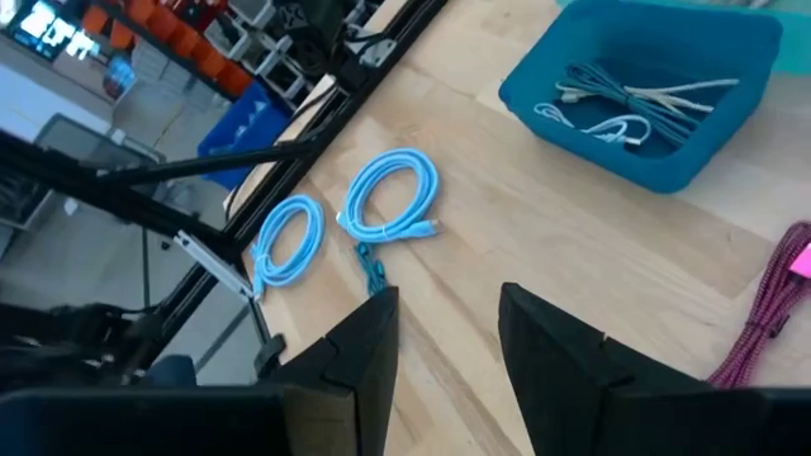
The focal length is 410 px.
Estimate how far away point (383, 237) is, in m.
0.49
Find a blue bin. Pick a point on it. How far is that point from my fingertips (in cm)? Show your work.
Where the fingertips would meet: pixel (447, 301), depth ≈ 10.9 cm
Blue bin: pixel (665, 46), depth ≈ 35.8 cm
Forward = object depth − fingertip depth = 35.8 − 10.9 = 24.9 cm
Right of the fingertips ≈ 21.6 cm
Down from the fingertips ≈ -18.1 cm
Distance = √(forward² + right² + down²) = √(24.9² + 21.6² + (-18.1)²) = 37.6 cm
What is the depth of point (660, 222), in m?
0.33
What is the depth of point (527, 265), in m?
0.39
